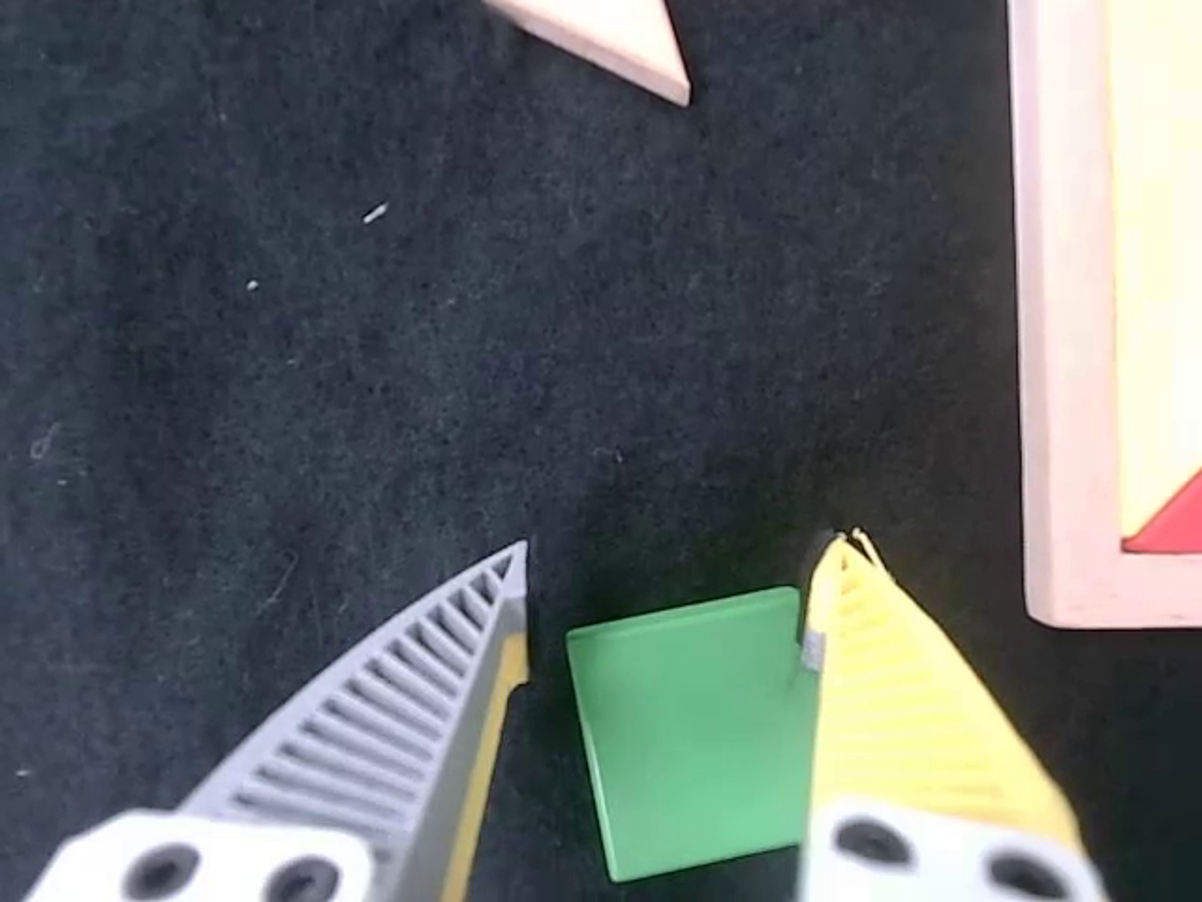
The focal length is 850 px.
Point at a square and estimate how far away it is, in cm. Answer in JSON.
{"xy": [690, 750], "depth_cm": 12.0}
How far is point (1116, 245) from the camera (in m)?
0.12
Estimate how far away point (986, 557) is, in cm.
12.8
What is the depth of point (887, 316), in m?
0.13
